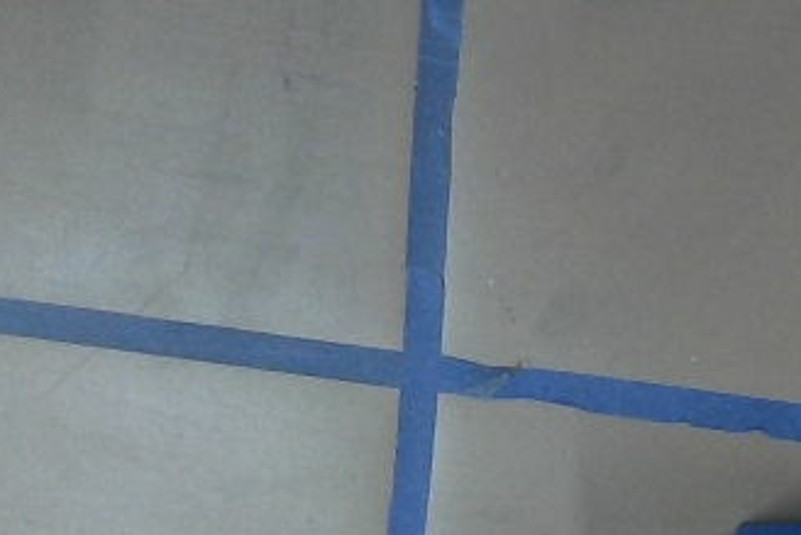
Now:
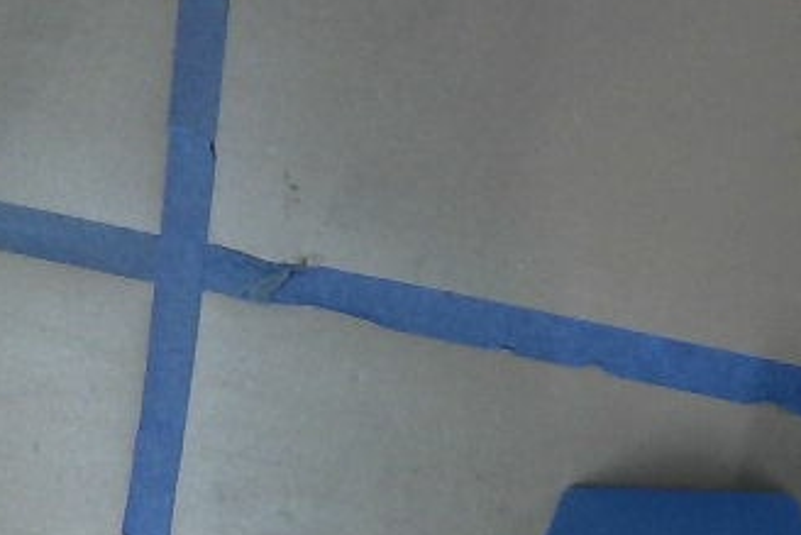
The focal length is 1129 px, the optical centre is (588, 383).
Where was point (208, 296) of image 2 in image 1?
[443, 396]
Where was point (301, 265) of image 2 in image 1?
[518, 368]
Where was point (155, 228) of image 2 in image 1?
[399, 346]
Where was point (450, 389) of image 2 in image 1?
[641, 456]
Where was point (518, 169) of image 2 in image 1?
[689, 284]
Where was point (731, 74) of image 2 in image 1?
out of view
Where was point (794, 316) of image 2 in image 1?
out of view
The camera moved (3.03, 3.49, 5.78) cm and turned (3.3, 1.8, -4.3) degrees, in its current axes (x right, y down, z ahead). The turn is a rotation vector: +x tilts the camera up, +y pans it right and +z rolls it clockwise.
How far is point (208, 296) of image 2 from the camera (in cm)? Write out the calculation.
Same point in image 1: (443, 396)
Lens distortion: small
Without the rotation = (443, 396) rotated by (-3.3, -1.8, 4.3) degrees = (403, 449)
Disparity in x = 403 - 208 = 195 px
Pixels from centre = 403 - 588 = -185 px
Depth = (focal length * move right - pixels from centre * move ahead) / disparity = (1129 * 3.03 - (-185) * 5.78) / 195 = (3420.87 - (-1069.3)) / 195 = 4490.17 / 195 = 23.0 cm
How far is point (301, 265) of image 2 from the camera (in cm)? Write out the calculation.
Same point in image 1: (518, 368)
Lens distortion: small
Without the rotation = (518, 368) rotated by (-3.3, -1.8, 4.3) degrees = (481, 426)
Disparity in x = 481 - 301 = 180 px
Pixels from centre = 481 - 588 = -107 px
Depth = (focal length * move right - pixels from centre * move ahead) / disparity = (1129 * 3.03 - (-107) * 5.78) / 180 = (3420.87 - (-618.46)) / 180 = 4039.33 / 180 = 22.4 cm
